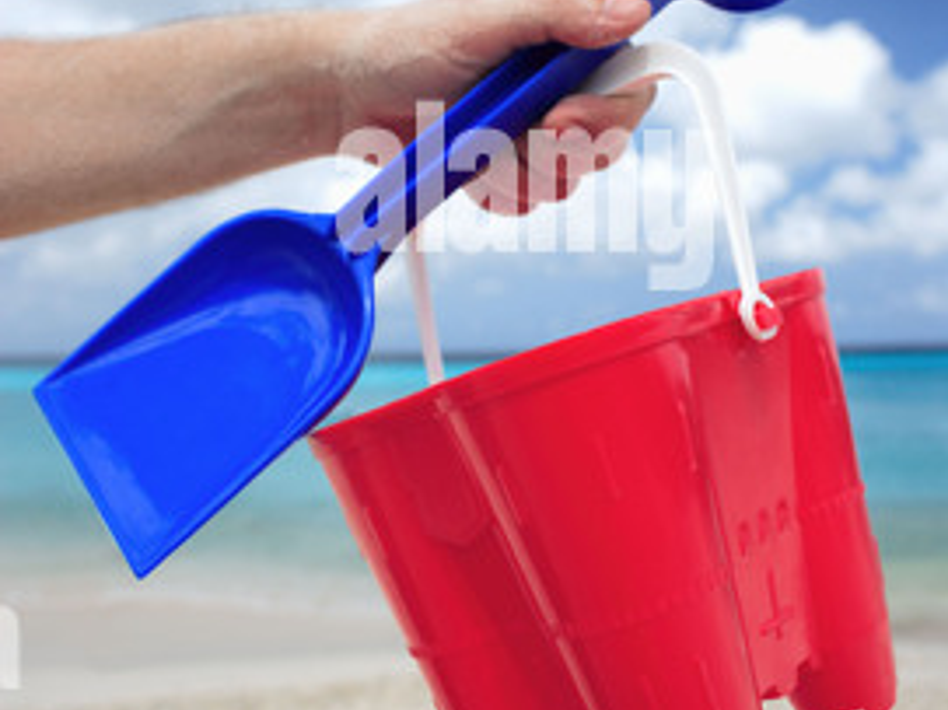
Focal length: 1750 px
**How far back from the lens is the spot at [173, 480]? Use a full sentence.**
The camera is separated from the spot at [173, 480] by 59.1 centimetres.

**What's the distance from my viewpoint to the blue plastic spade located at [316, 271]? Use a full sentence.**
The scene depth at the blue plastic spade located at [316, 271] is 64.2 centimetres.

**Depth reading at the red plastic bucket located at [627, 561]? Use a full sentence.**
In camera coordinates, the red plastic bucket located at [627, 561] has a depth of 57.5 centimetres.

**How much distance separates the camera from the bucket rim located at [564, 358]? Use a full sentence.**
The picture puts the bucket rim located at [564, 358] at a depth of 56.1 centimetres.

**At what distance from the camera does the spot at [407, 561] appear? Use a full sentence.**
The spot at [407, 561] sits 61.2 centimetres from the camera.

**Give me the depth of the spot at [617, 414]. Use a full sentence.**
The camera's distance to the spot at [617, 414] comes out to 57.0 centimetres.

**In this picture, how far from the camera is the spot at [603, 71]? Use a full sentence.**
The depth of the spot at [603, 71] is 64.2 centimetres.

